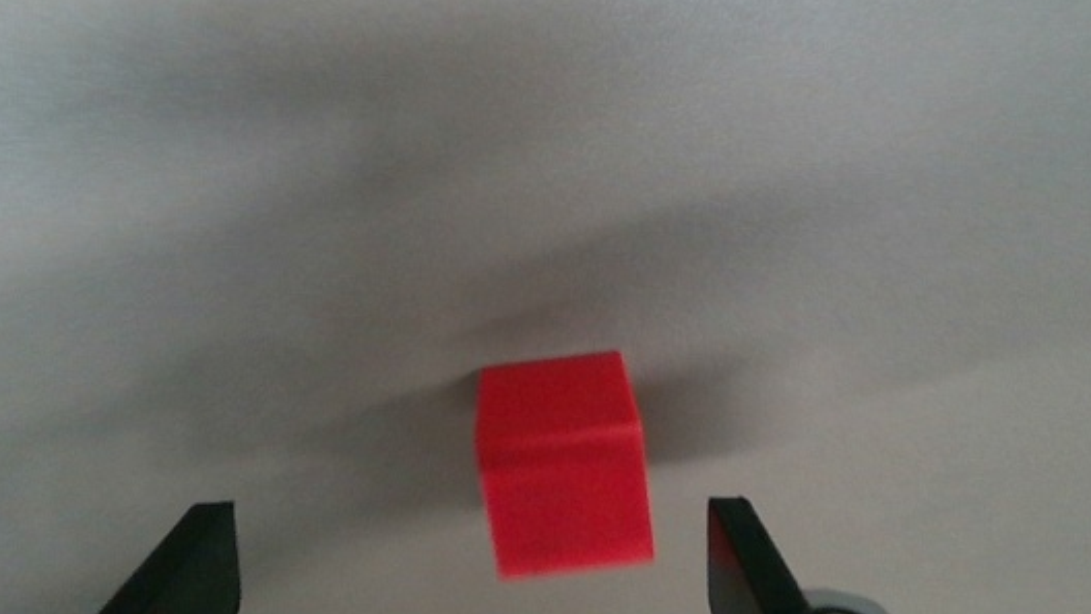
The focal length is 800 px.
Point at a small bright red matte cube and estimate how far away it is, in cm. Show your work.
Position in the image: (565, 459)
Opposite edges: (549, 361), (575, 572)
Size in the image = √((575 - 549)² + (572 - 361)²) = 213 px
Physical size ≈ 4.7 cm
Distance from the camera = focal length · physical size / size in the image = 800 · 4.7 / 213 = 17.7 cm
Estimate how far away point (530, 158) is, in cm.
18.2
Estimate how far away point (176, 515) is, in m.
0.209
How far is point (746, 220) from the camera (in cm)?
18.7
